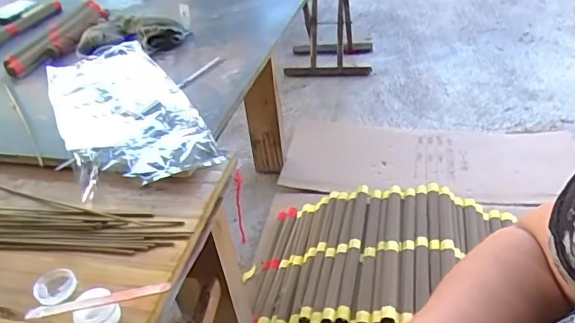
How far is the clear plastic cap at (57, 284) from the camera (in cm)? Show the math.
Edges: (32, 286), (76, 286)
Actual size ≈ 4.3 cm
Size in the image = 76 - 32 = 44 px
Focal length ≈ 480 px
Distance from the camera = focal length · actual size / size in the image = 480 · 4.3 / 44 = 46.9 cm
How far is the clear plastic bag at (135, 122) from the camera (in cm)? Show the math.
Edges: (81, 200), (225, 153)
Actual size ≈ 22.3 cm
Size in the image = √((225 - 81)² + (200 - 153)²) = 151 px
Distance from the camera = focal length · actual size / size in the image = 480 · 22.3 / 151 = 70.9 cm
